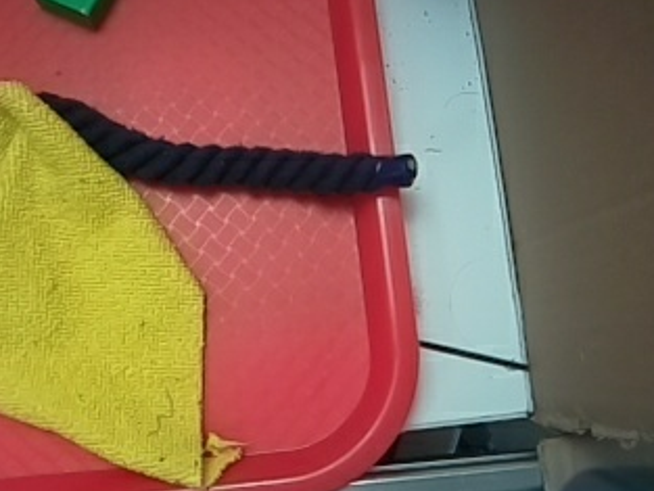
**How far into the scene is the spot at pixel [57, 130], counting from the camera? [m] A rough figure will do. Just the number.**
0.28

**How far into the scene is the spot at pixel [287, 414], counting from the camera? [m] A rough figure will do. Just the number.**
0.29

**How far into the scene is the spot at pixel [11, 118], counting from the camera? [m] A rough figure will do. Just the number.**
0.28

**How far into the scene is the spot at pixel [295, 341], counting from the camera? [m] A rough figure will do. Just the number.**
0.30

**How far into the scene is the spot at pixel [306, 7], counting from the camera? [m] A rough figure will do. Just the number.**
0.32

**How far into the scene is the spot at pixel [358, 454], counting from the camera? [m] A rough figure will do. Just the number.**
0.28

